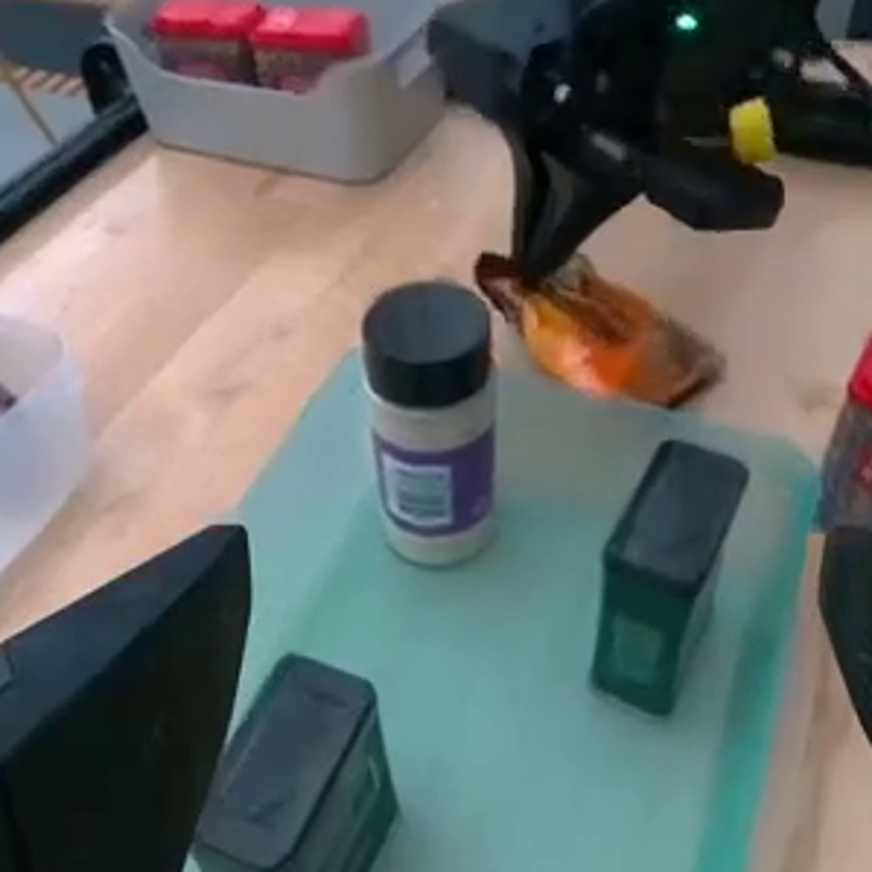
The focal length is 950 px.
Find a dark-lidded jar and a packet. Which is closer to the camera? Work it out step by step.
Dark-lidded jar: pixel (433, 421), depth: about 32.4 cm
Packet: pixel (596, 342), depth: about 43.6 cm
Depths: 32.4 < 43.6
Closer: dark-lidded jar
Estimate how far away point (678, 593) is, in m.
0.280
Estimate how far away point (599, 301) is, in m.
0.449
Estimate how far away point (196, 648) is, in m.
0.090
